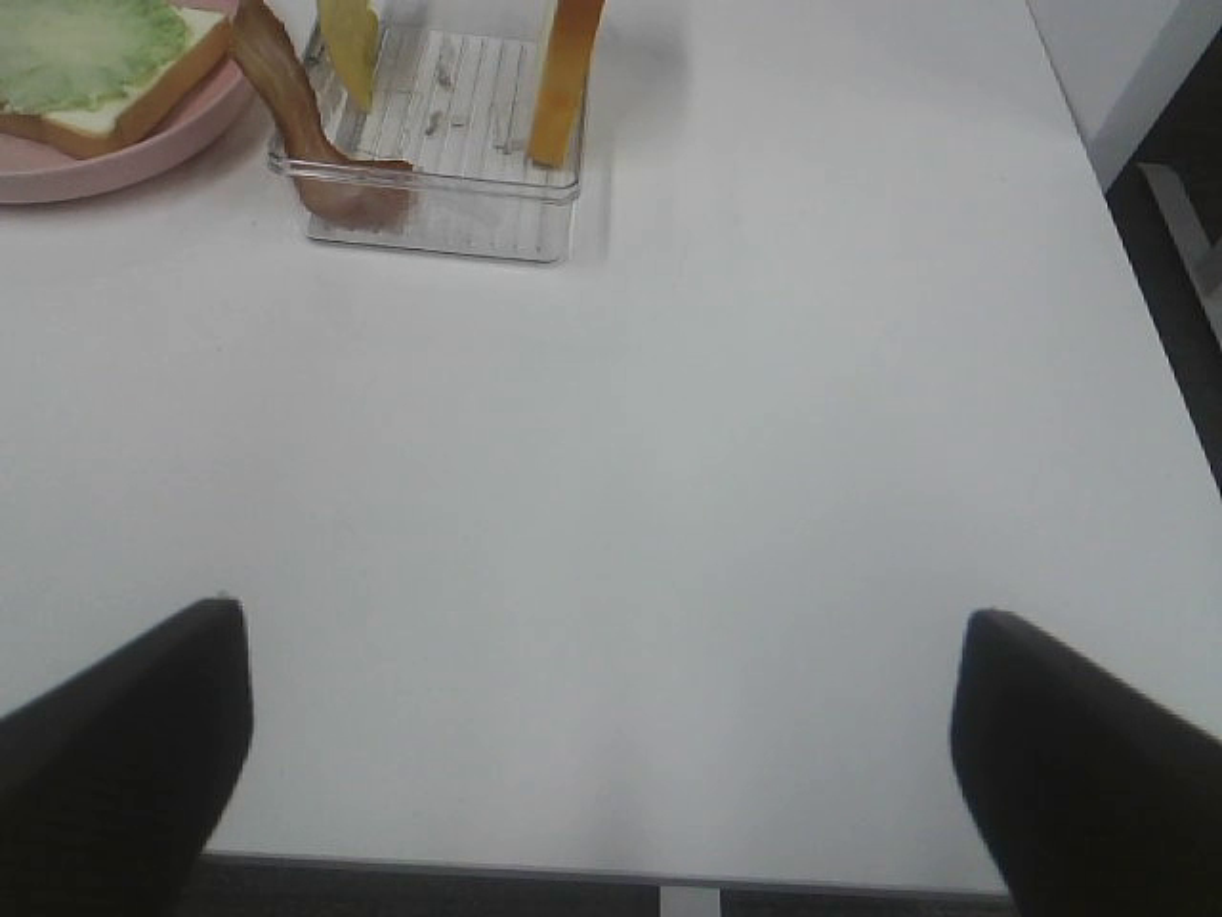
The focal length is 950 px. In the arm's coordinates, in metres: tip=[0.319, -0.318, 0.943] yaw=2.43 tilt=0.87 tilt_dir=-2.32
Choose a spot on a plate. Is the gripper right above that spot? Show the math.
Plate: pixel (117, 169)
Spot straight below the gripper: (561, 844)
Gap right in the image ≈ -0.201 m
Gap up in the image ≈ 0.273 m
Image right, in the arm's axes = (cos(yaw), sin(yaw)) = (cos(2.43), sin(2.43)) = (-0.757, 0.653)
Image up, in the arm's axes = (-sin(yaw), cos(yaw)) = (-0.653, -0.757)
Move = gap right × image right + gap up × image up = -0.201 × (-0.757, 0.653) + 0.273 × (-0.653, -0.757) = (-0.026, -0.338) m
Target = tip + move = (0.319, -0.318) + (-0.026, -0.338) = (0.293, -0.656) m
Length of the move = √((-0.026)² + (-0.338)²) = 0.339 m
Lined up (within 0.02 m)? 0.339 ≥ 0.02, so no
